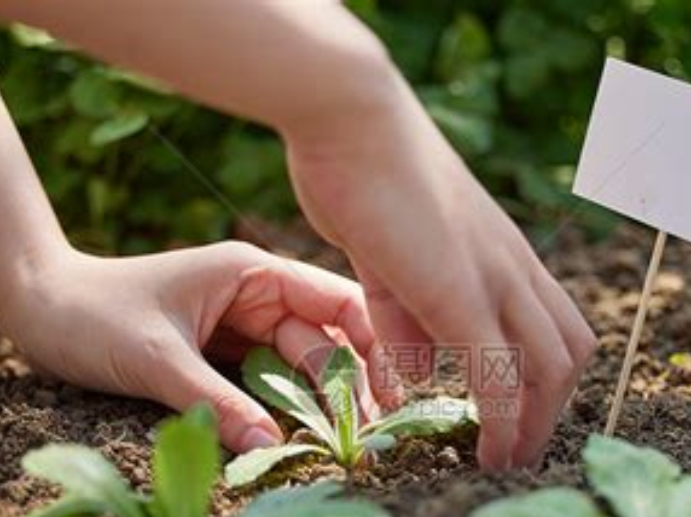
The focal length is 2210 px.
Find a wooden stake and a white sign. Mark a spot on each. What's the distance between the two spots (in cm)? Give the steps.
Wooden stake: pixel (636, 334), depth ≈ 83.5 cm
White sign: pixel (687, 160), depth ≈ 82.8 cm
Offset across the image ≈ 6.7 cm
Depth offset = 83.5 - 82.8 = 0.7 cm
Distance = √(offset across the image² + depth offset²) = √(6.7² + 0.7²) = 6.7 cm
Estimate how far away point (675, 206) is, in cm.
83.3
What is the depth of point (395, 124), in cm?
71.5
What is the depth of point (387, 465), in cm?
86.8
